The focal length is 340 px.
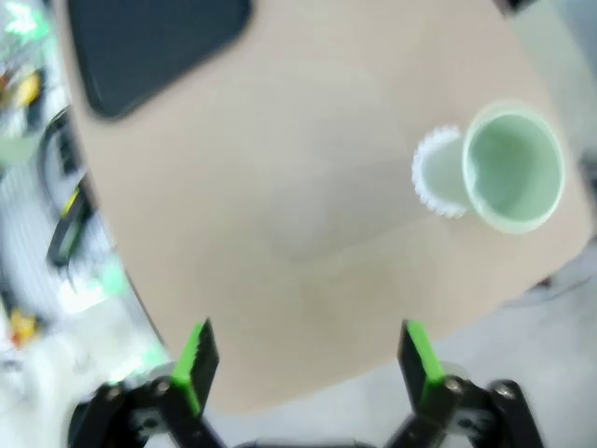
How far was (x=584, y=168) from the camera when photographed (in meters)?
0.987

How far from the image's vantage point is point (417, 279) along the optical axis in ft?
1.213

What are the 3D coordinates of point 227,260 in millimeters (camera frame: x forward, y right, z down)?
(396, -87, 32)

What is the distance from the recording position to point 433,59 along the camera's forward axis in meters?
0.332

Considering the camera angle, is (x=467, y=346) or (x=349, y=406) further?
(x=349, y=406)

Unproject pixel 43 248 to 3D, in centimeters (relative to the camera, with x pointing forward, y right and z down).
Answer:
(61.1, -58.4, 3.4)

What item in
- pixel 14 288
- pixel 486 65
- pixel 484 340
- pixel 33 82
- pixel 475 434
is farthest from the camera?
pixel 484 340

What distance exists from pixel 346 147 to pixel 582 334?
5.077 feet

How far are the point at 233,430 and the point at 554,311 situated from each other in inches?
60.03

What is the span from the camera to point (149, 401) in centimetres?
8.8

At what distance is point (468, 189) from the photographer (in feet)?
0.655

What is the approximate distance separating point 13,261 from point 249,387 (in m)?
0.711

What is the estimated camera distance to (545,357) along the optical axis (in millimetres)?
1128

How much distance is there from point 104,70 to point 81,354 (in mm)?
425

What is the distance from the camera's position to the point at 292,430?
1.346 metres

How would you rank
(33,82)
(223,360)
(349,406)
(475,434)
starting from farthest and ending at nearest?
(349,406), (33,82), (223,360), (475,434)

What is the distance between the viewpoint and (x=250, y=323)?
40.4 centimetres

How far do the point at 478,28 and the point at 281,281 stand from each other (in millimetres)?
397

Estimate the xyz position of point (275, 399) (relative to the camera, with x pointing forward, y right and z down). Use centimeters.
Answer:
(41.6, -3.2, 22.2)

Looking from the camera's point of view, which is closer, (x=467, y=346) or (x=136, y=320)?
(x=136, y=320)

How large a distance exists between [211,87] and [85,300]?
0.521m

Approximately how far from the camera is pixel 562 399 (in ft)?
3.741

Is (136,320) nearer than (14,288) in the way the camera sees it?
Yes
